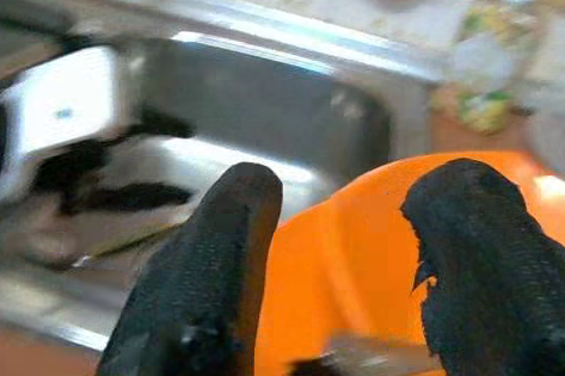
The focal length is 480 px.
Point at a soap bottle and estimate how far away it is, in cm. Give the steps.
Pixel: (498, 38)
Edges: (464, 18), (537, 47)
Size in the image = √((537 - 464)² + (47 - 18)²) = 79 px
Actual size ≈ 7.4 cm
Distance = focal length × actual size / size in the image = 480 × 7.4 / 79 = 45.0 cm
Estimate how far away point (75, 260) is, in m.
0.453
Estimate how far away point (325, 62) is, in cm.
57.6
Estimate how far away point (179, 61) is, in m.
0.583
